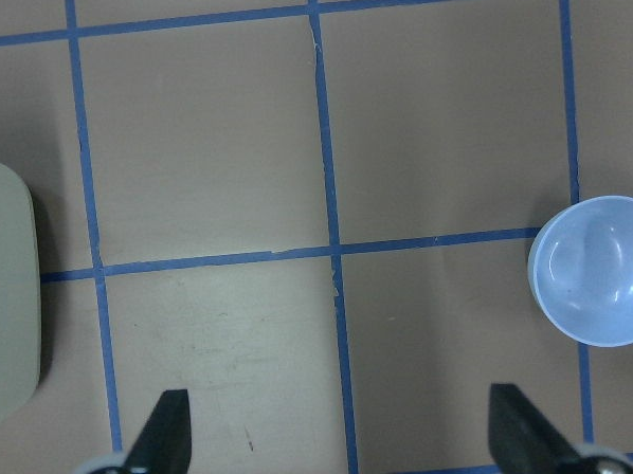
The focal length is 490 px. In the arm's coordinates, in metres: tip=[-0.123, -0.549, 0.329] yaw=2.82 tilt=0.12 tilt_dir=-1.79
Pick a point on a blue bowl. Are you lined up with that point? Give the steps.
Blue bowl: at (581, 261)
Where the gripper would land: (317, 279)
Error right in the image ≈ 0.258 m
Error up in the image ≈ 0.013 m
Image right, in the arm's axes = (cos(yaw), sin(yaw)) = (cos(2.82), sin(2.82)) = (-0.949, 0.316)
Image up, in the arm's axes = (-sin(yaw), cos(yaw)) = (-0.316, -0.949)
Move = error right × image right + error up × image up = 0.258 × (-0.949, 0.316) + 0.013 × (-0.316, -0.949) = (-0.249, 0.069) m
Target = tip + move = (-0.123, -0.549) + (-0.249, 0.069) = (-0.372, -0.480) m
Length of the move = √((-0.249)² + 0.069²) = 0.258 m
Lined up (within 0.02 m)? 0.258 ≥ 0.02, so no
